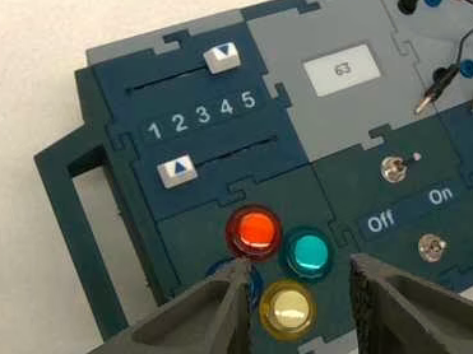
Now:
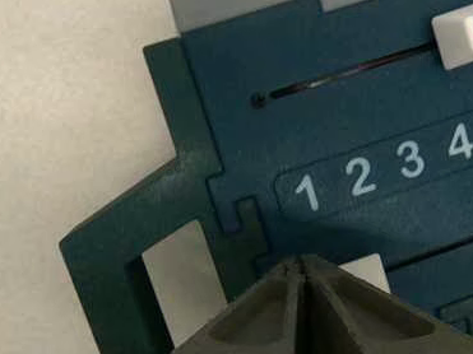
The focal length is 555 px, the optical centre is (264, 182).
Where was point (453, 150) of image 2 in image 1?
[223, 110]
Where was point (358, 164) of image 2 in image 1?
[178, 117]
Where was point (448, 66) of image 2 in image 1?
[213, 72]
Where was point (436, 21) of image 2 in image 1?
[204, 54]
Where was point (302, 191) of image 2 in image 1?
[152, 129]
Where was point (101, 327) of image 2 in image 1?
[53, 198]
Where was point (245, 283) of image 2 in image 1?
[127, 173]
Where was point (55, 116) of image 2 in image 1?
[21, 150]
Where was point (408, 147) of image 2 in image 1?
[201, 109]
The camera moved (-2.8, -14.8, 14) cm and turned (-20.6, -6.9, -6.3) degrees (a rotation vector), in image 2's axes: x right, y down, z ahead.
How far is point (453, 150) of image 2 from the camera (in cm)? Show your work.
In image 1: (223, 110)
Lens distortion: small
Without the rotation = (223, 110) rotated by (20.6, 6.9, 6.3) degrees = (311, -114)
Parallax in y = -114 - 150 = -264 px
Pixels from centre = -114 - 182 = -296 px
Depth = (focal length · move down - pixels from centre · move ahead) / parallax = (555 · (-14.8) - (-296) · 14) / (-264) = (-8214 - (-4144)) / (-264) = -4070 / (-264) = 15.4 cm
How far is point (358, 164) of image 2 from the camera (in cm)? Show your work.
In image 1: (178, 117)
Lens distortion: small
Without the rotation = (178, 117) rotated by (20.6, 6.9, 6.3) degrees = (260, -109)
Parallax in y = -109 - 164 = -273 px
Pixels from centre = -109 - 182 = -291 px
Depth = (focal length · move down - pixels from centre · move ahead) / parallax = (555 · (-14.8) - (-291) · 14) / (-273) = (-8214 - (-4074)) / (-273) = -4140 / (-273) = 15.2 cm
